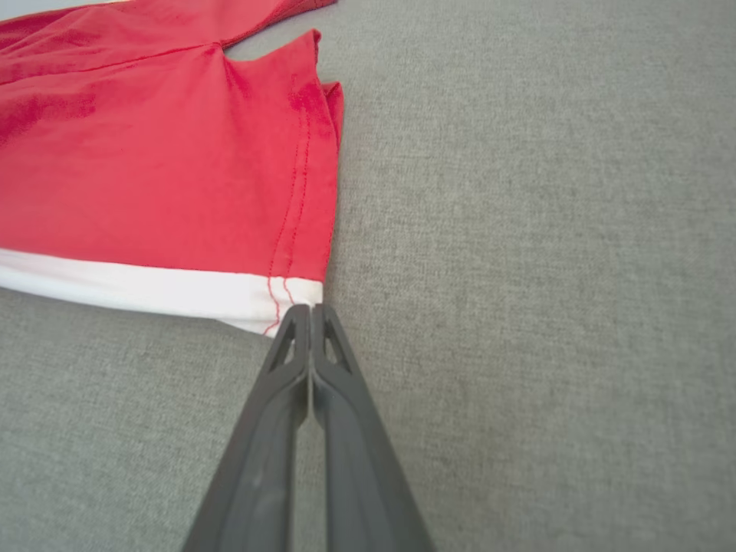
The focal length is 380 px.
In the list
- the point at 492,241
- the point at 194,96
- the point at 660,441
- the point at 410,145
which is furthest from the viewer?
the point at 194,96

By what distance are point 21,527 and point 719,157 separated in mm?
270

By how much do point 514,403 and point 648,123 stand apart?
12.4 centimetres

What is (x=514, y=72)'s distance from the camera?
17.8 cm

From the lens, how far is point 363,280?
130mm

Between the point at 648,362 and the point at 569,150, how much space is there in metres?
0.08

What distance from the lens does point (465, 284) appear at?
12.7 centimetres

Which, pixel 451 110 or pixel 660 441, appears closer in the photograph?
pixel 660 441

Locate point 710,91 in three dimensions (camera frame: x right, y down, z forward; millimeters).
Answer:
(140, -76, 164)

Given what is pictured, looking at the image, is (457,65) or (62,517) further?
(457,65)

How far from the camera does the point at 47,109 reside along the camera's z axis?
18.7 cm

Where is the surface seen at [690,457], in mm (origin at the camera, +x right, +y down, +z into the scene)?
(81, 46, 101)

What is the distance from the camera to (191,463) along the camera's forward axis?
0.11 meters

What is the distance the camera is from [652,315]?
118 millimetres

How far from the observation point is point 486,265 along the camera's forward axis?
0.424 feet

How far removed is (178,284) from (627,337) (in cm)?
14.5

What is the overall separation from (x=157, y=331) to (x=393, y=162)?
0.11 meters

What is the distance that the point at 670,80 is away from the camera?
168 millimetres

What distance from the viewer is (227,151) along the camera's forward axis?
15.7cm

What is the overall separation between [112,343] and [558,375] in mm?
147

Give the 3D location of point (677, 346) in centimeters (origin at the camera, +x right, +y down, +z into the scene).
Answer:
(8.6, 2.0, 11.4)

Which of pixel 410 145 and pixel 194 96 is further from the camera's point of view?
pixel 194 96

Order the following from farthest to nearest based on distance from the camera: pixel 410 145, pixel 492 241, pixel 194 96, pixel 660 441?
pixel 194 96
pixel 410 145
pixel 492 241
pixel 660 441
